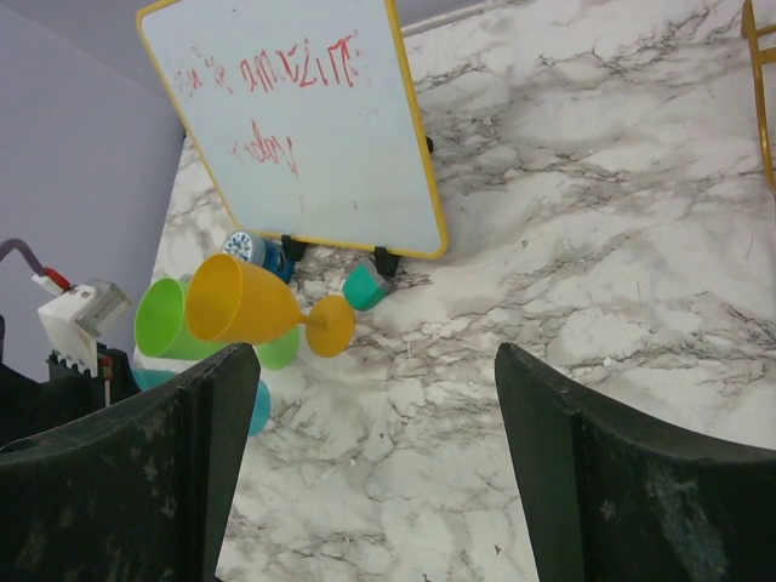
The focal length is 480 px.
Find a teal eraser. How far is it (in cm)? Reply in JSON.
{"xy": [365, 290], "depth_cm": 52.4}
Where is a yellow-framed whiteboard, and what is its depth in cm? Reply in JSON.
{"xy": [292, 91], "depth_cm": 45.0}
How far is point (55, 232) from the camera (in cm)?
73.5
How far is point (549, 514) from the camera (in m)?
0.098
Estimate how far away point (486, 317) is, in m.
0.464
